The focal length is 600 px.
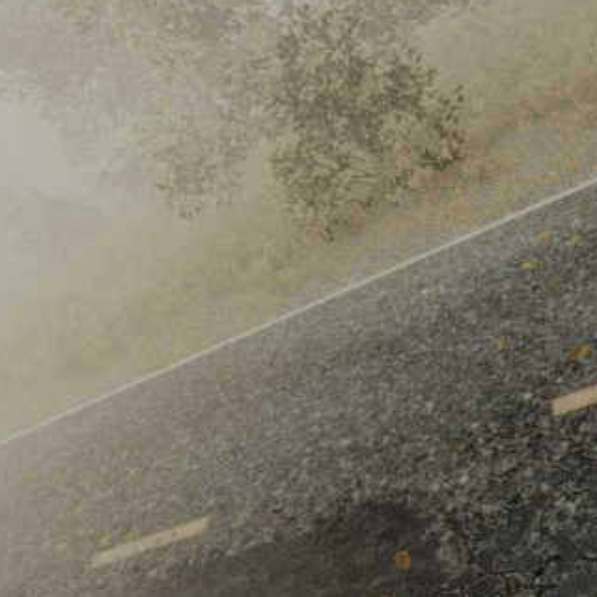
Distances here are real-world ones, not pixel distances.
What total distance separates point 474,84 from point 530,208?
7.00 m

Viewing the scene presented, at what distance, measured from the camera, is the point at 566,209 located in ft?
22.2

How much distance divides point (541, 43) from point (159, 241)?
39.4ft

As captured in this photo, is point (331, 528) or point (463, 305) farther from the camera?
point (463, 305)

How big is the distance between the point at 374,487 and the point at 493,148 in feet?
23.2

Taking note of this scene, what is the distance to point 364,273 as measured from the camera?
29.8 ft

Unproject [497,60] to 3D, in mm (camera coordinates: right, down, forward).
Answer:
(4784, -5749, 13432)

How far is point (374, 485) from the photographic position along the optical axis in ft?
16.9

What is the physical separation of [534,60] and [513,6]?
219 inches

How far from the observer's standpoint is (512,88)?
1143 centimetres

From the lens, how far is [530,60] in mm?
12343

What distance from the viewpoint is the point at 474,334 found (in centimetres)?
588

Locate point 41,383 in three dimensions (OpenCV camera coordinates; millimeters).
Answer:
(-5337, 1762, 14322)

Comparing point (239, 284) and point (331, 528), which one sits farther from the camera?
point (239, 284)

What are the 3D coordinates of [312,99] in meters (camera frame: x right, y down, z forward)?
(0.25, -3.01, 8.95)

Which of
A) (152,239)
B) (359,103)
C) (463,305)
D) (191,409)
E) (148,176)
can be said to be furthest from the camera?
(148,176)

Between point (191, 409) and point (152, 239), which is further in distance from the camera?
point (152, 239)

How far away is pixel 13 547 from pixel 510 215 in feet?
24.5

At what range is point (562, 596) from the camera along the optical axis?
137 inches

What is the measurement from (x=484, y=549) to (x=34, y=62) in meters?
15.2

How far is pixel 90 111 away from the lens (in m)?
21.8

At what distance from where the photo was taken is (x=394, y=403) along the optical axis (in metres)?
5.83

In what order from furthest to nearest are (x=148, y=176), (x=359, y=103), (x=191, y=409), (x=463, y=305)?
(x=148, y=176), (x=359, y=103), (x=191, y=409), (x=463, y=305)
